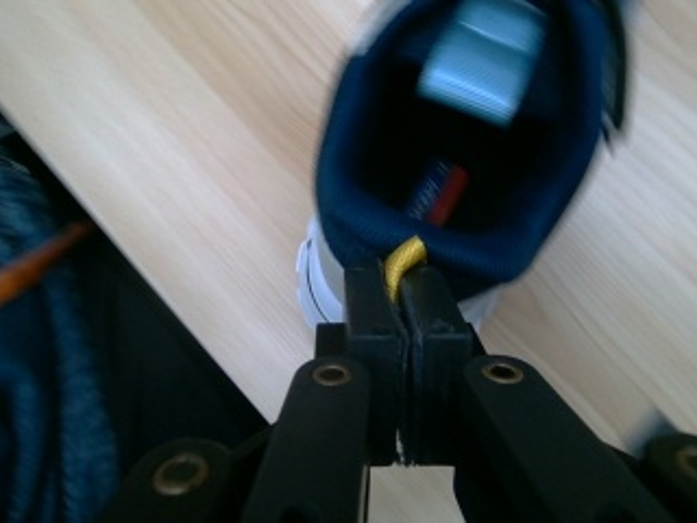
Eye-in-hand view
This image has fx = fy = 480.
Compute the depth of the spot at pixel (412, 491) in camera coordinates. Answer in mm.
It's roughly 205 mm from the lens.

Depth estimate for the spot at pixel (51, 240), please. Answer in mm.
Roughly 294 mm from the viewpoint.

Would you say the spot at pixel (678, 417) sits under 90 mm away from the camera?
nope

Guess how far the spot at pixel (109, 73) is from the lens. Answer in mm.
It's about 228 mm away.

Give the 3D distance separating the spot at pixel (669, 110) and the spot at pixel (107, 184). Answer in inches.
Roughly 10.1 in.

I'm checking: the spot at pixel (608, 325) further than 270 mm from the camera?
nope

